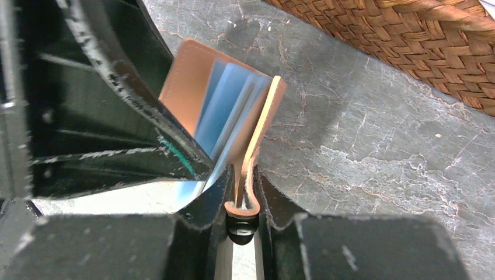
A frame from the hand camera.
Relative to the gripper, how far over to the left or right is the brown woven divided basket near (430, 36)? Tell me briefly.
0.090 metres to the right or so.
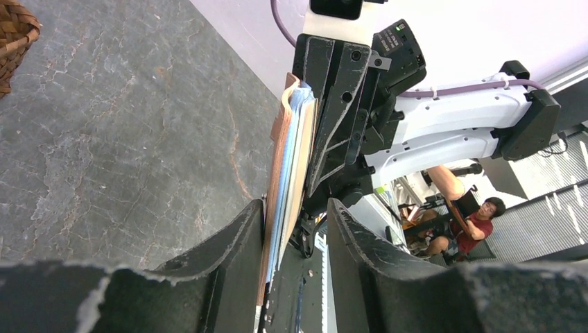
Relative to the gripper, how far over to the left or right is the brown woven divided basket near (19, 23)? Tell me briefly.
0.199 metres to the left or so.
